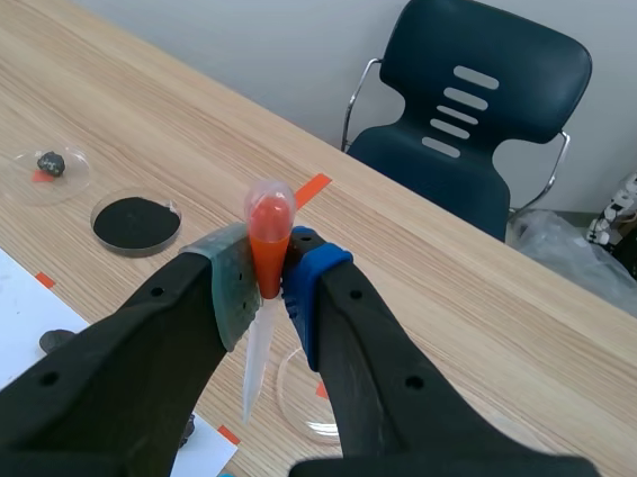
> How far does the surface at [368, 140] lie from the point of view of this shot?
approximately 113.9 cm
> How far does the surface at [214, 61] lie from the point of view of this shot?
approximately 109.6 cm
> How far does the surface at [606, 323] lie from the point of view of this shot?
approximately 50.3 cm
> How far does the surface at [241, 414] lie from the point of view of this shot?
approximately 35.2 cm
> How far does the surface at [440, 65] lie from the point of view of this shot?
approximately 100.4 cm
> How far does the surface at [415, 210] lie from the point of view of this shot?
approximately 56.0 cm
